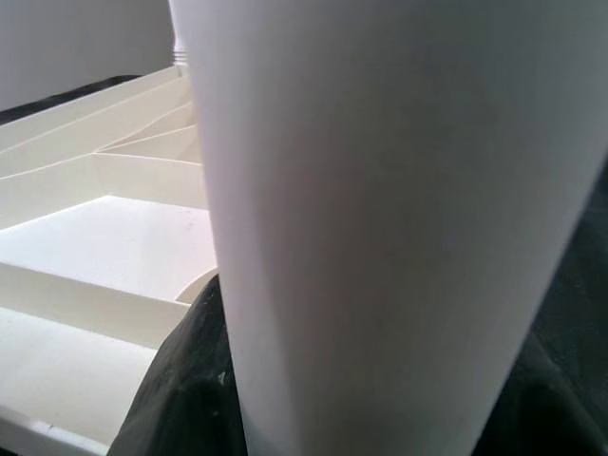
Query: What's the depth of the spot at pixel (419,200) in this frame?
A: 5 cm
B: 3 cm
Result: A: 5 cm
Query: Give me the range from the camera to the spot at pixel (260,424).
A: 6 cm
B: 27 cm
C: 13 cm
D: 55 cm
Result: A: 6 cm
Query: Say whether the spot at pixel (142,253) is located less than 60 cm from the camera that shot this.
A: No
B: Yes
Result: B: Yes
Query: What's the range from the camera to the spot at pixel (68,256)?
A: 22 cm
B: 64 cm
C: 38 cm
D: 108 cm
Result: A: 22 cm
